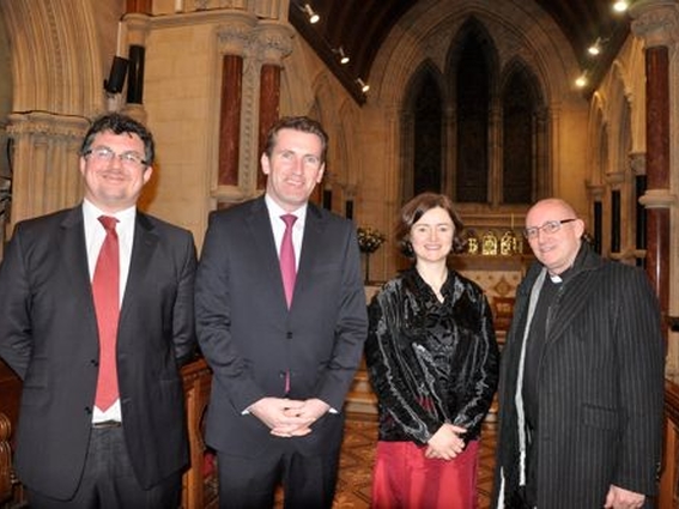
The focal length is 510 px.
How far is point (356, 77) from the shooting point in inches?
497

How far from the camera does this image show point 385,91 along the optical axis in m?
13.8

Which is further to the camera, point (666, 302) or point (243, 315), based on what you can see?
point (666, 302)

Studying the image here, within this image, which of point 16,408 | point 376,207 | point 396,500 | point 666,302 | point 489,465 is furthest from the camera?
point 376,207

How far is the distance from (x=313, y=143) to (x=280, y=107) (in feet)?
24.1

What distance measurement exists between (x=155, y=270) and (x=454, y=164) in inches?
513

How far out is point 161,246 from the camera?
181 centimetres

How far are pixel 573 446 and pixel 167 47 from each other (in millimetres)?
6452

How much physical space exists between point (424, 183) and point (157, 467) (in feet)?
42.7

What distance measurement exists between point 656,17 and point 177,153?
5.81 m

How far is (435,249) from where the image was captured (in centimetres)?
201

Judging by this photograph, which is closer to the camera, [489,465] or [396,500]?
[396,500]

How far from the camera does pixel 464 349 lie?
1.99m

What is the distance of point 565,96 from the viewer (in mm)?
12826

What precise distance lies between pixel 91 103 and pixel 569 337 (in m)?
6.03

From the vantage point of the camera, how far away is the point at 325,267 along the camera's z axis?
6.15ft

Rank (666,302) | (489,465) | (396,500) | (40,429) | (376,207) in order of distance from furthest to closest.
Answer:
1. (376,207)
2. (666,302)
3. (489,465)
4. (396,500)
5. (40,429)

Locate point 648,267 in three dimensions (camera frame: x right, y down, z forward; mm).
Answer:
(3579, 152, 5818)

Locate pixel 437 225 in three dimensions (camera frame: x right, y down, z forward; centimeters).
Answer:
(39, -11, 202)

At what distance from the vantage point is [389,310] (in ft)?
6.70

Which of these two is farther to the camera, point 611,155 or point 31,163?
point 611,155

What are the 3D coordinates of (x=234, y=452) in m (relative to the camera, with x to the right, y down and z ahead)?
(-0.36, 0.67, 1.75)

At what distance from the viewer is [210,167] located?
6355 mm
